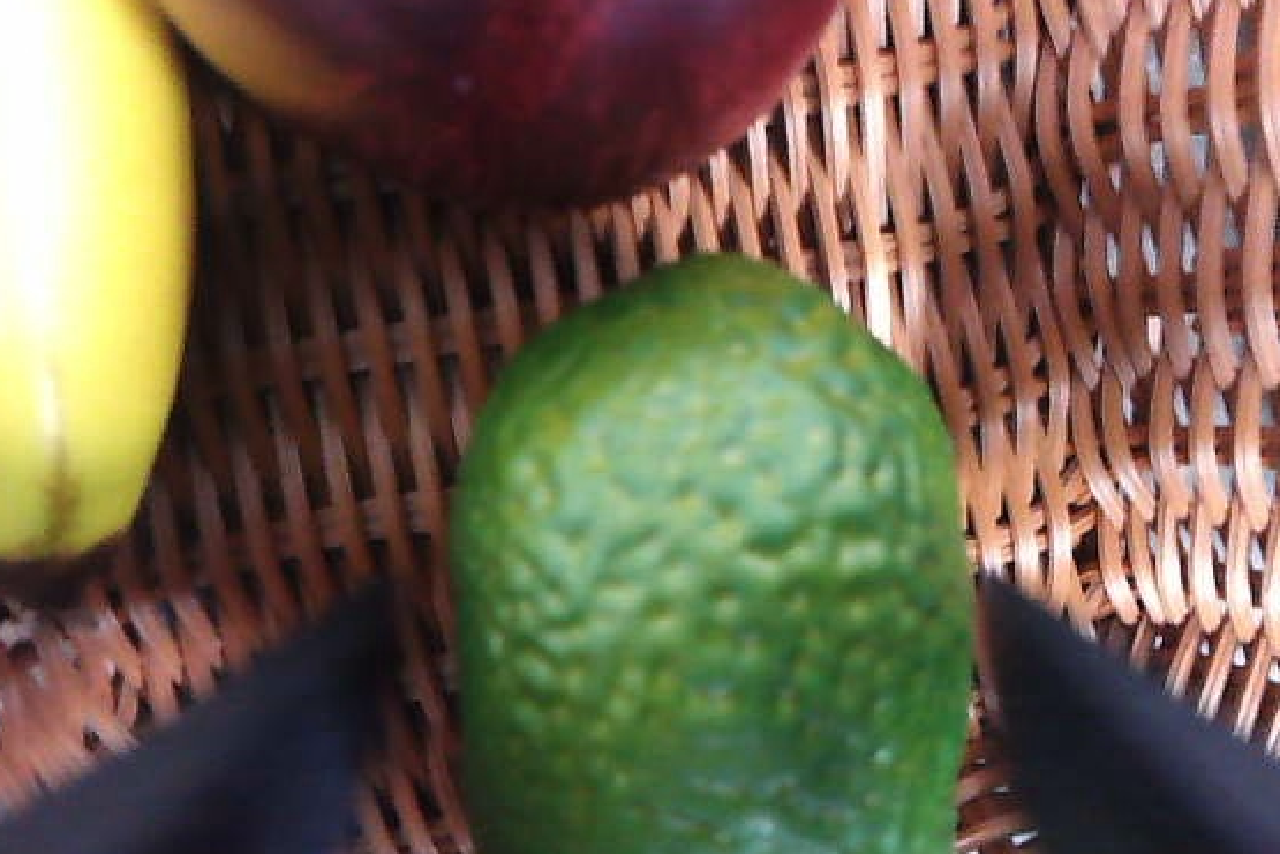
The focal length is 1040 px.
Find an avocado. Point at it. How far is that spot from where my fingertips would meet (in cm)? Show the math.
Where the fingertips would meet: pixel (696, 596), depth ≈ 12.3 cm
Avocado: pixel (706, 485), depth ≈ 8.5 cm
Ahead = object depth - fingertip depth = 8.5 - 12.3 = -3.8 cm
Right of the fingertips ≈ 0.1 cm
Down from the fingertips ≈ -1.8 cm
Straight-line distance = sqrt(ahead^2 + right^2 + down^2) = sqrt((-3.8)^2 + 0.1^2 + (-1.8)^2) = 4.2 cm
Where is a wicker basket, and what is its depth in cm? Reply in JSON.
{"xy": [1179, 137], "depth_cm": 12.3}
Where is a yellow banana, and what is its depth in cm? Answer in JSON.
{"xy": [49, 206], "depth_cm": 9.1}
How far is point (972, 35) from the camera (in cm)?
13.8
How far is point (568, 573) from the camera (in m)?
0.086
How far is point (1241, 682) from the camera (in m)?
0.135
